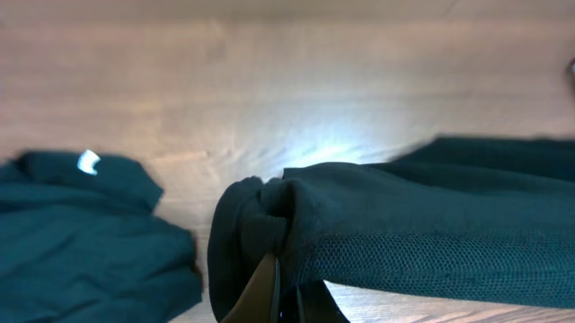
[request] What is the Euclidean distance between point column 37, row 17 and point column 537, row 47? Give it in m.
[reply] Estimated: 0.950 meters.
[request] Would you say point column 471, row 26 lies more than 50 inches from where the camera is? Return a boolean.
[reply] False
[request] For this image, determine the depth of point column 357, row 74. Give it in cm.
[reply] I'd estimate 54.1 centimeters.
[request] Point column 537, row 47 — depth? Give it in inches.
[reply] It's 22.8 inches away.
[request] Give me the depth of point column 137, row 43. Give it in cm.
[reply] Roughly 52.5 centimeters.
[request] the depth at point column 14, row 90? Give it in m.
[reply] I'd estimate 0.493 meters.
